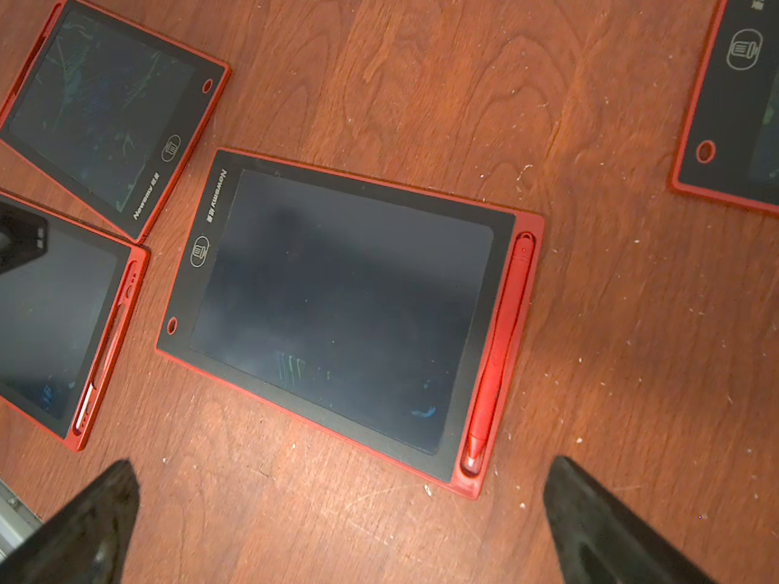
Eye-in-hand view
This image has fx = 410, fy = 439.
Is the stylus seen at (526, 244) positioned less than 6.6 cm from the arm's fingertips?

no

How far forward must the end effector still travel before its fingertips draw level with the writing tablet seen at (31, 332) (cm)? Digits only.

19.1

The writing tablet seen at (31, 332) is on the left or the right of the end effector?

left

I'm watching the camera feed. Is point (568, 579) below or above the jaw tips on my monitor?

below

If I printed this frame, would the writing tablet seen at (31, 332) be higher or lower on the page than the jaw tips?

higher

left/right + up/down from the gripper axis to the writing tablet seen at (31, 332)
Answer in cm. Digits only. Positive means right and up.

-24.6, -10.2

